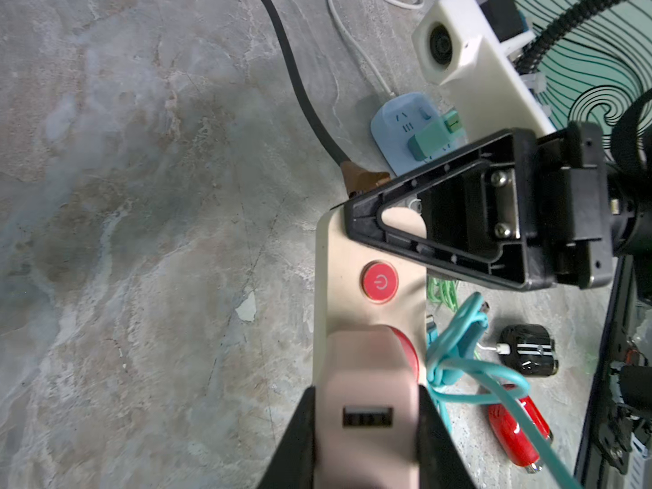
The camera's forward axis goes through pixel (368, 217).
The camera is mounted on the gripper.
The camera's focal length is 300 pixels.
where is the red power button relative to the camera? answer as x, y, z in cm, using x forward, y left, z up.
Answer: 12.4, -0.6, -2.2
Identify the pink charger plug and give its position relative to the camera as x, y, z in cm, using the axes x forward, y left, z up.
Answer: 7.7, -0.2, -3.5
